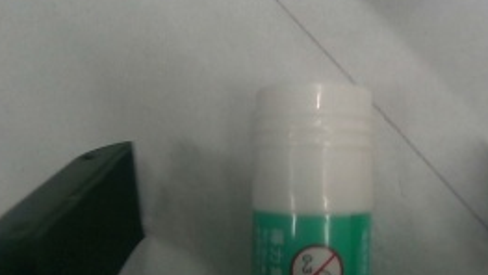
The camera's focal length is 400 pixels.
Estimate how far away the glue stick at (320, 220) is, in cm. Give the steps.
Actual size ≈ 2.4 cm
Endpoints: (252, 219), (371, 221)
Size in pixels = √((371 - 252)² + (221 - 219)²) = 119 px
Depth = focal length × actual size / size in pixels = 400 × 2.4 / 119 = 8.1 cm
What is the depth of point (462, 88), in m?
0.10
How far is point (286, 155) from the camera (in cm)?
8.0
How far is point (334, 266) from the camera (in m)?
0.08
